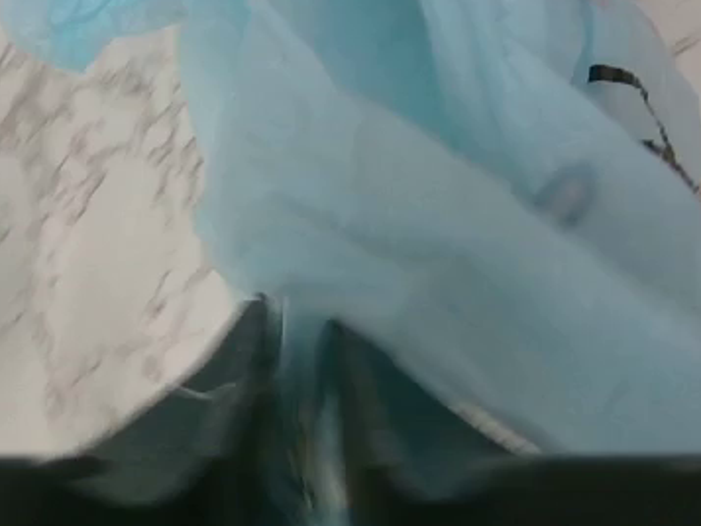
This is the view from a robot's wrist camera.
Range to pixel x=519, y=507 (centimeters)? 4.3 centimeters
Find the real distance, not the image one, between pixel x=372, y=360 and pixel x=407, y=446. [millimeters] 35 millimeters
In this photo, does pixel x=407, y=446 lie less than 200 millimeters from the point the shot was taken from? yes
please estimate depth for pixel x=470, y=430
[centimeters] 8.7 centimeters
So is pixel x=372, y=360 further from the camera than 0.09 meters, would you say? yes
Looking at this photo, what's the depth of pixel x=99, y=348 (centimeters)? 38.9 centimeters
